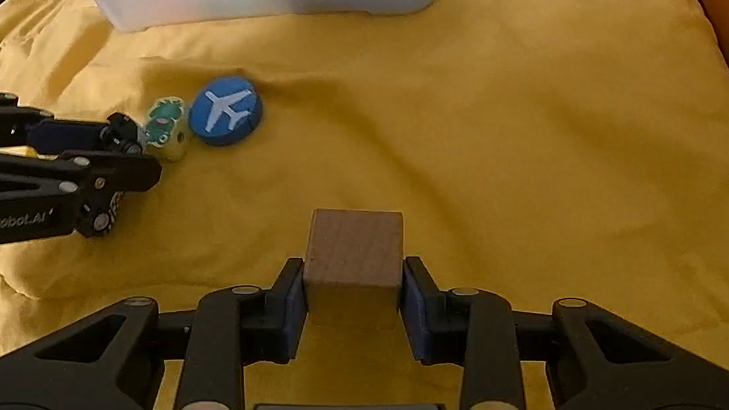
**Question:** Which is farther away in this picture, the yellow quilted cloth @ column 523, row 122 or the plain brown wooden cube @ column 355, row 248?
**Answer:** The yellow quilted cloth.

